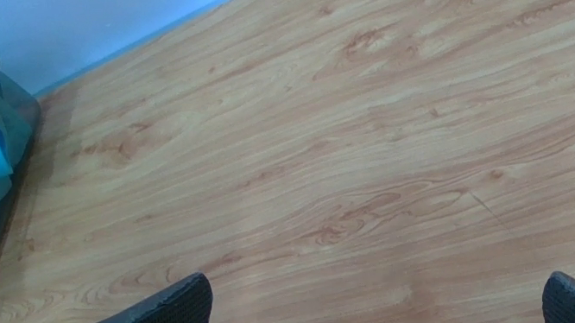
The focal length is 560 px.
<question>please estimate depth for the spot at pixel (85,174)
Tell me briefly.</question>
<answer>I'd estimate 70.9 cm.</answer>
<question>distance camera the spot at pixel (16,142)
Tell me briefly.</question>
<answer>That's 74.6 cm.</answer>
<question>How far from the camera would you say the spot at pixel (494,26) is? Tell me briefly.</question>
<answer>Roughly 46.8 cm from the viewpoint.</answer>
<question>what depth is the spot at pixel (135,290) at
Tell me briefly.</question>
<answer>Approximately 57.2 cm.</answer>
<question>The spot at pixel (0,232) from the spot at pixel (135,290), distance? Tell me briefly.</question>
<answer>It's about 27.2 cm.</answer>
<question>Can you tell how far the spot at pixel (275,315) is from the camera? Tell me briefly.</question>
<answer>About 46.3 cm.</answer>
<question>How far is the spot at pixel (0,232) from where the picture was taken? Tell me briefly.</question>
<answer>I'd estimate 74.9 cm.</answer>
